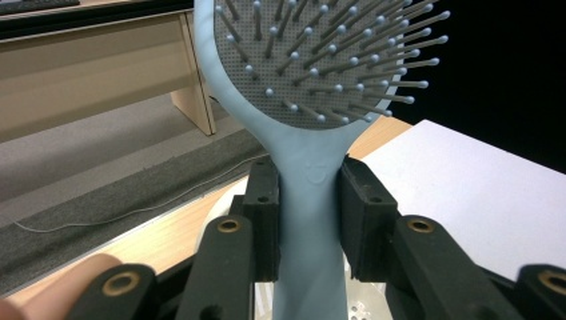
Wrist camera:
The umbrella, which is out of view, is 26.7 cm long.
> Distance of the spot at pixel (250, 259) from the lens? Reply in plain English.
0.061 meters, roughly.
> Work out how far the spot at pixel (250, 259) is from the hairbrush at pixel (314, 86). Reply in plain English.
Somewhere around 0.053 meters.
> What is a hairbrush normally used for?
It is used for brushing and detangling hair.
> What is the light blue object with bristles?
It is a hairbrush.
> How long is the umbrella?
26.7 cm
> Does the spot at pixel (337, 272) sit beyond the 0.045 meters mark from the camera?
yes
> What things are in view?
A light blue hairbrush, black gripper jaws, a wooden tabletop, a flat white surface, a desk, a thin cable on the floor and part of a finger are in view.
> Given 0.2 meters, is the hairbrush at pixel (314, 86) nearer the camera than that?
yes
